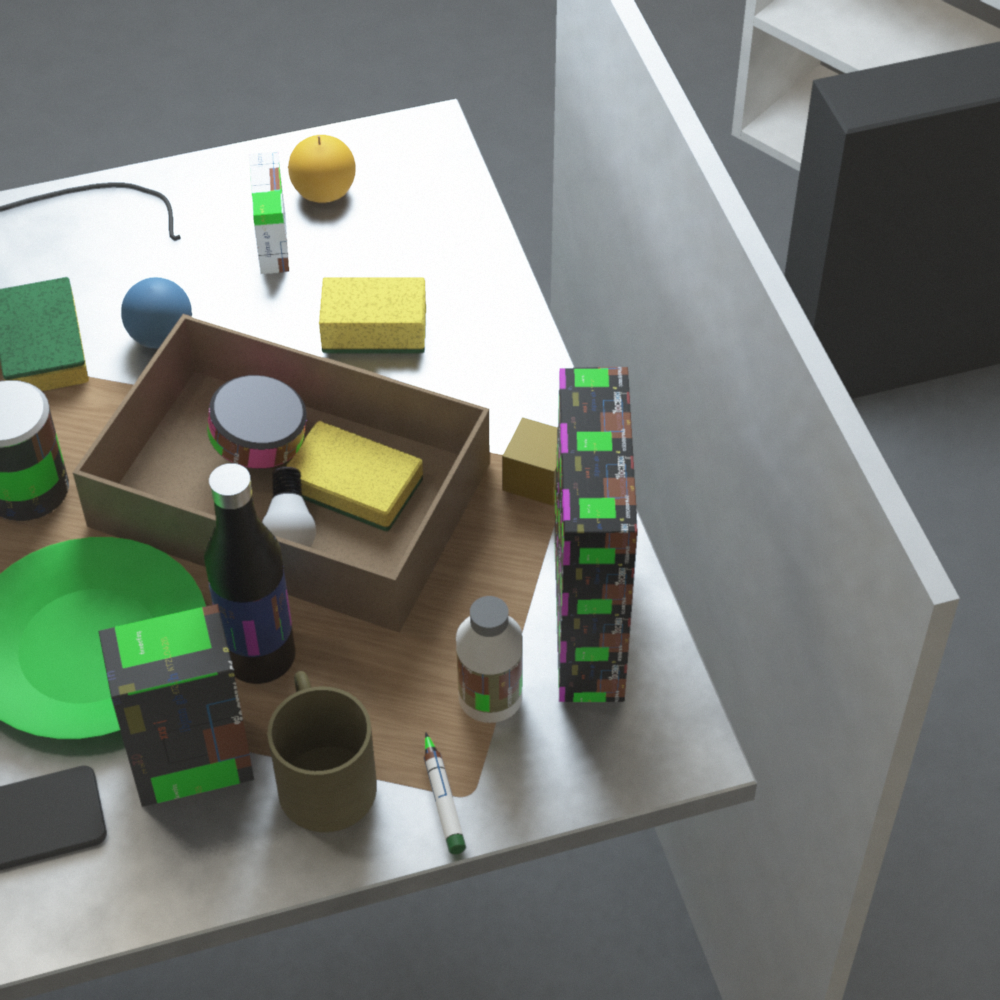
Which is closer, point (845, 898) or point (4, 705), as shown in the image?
point (4, 705)

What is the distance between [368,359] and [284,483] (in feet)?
0.665

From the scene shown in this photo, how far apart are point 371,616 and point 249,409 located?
0.219 meters

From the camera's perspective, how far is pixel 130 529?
1.758 m

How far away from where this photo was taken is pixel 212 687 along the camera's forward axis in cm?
151.0

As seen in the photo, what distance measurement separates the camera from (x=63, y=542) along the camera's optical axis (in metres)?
1.748

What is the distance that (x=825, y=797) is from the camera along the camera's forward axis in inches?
72.10

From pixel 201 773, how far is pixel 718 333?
0.606 m

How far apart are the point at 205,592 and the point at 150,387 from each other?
0.664 feet

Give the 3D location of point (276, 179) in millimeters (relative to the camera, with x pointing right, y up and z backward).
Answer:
(-214, 306, -1946)

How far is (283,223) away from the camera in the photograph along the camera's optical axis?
1.927m

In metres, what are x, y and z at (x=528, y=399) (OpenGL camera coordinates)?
(0.026, 0.093, -1.874)

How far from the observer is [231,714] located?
1543 mm

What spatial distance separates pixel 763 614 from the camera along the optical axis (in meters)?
1.886

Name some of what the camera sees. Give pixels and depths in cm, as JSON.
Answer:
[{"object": "cube", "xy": [531, 461], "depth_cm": 176.5}, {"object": "sponge", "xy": [41, 335], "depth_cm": 188.6}]

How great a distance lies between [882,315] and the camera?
2.865 metres

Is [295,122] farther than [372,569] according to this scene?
Yes

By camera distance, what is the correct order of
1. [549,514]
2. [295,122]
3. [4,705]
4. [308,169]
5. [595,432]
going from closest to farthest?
1. [595,432]
2. [4,705]
3. [549,514]
4. [308,169]
5. [295,122]
